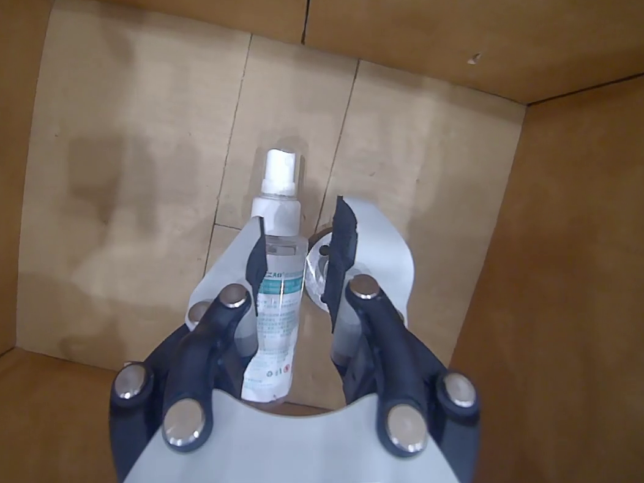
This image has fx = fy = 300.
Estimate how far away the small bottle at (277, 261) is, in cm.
15.8
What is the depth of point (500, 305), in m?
0.168
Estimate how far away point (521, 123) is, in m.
0.175
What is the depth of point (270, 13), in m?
0.132
